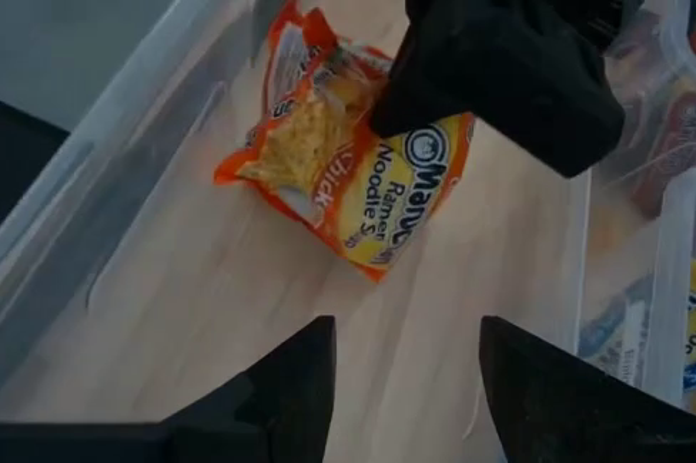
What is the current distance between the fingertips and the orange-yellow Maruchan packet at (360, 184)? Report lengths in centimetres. 13 centimetres
